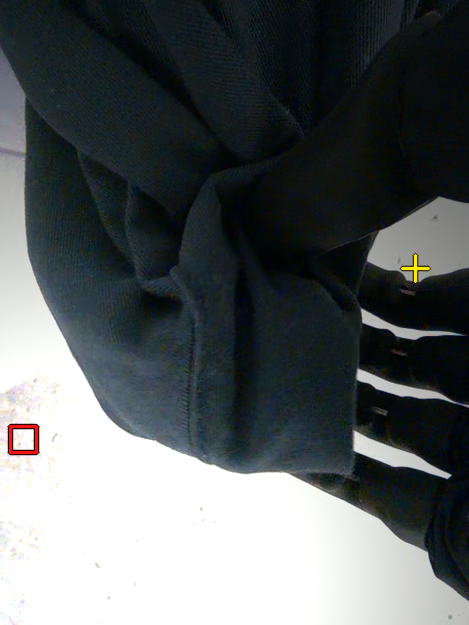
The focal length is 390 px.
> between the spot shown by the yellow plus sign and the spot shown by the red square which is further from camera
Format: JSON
{"estimate": "spot shown by the red square"}
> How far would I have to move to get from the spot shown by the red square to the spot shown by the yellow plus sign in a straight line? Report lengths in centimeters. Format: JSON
{"estimate_cm": 63.6}
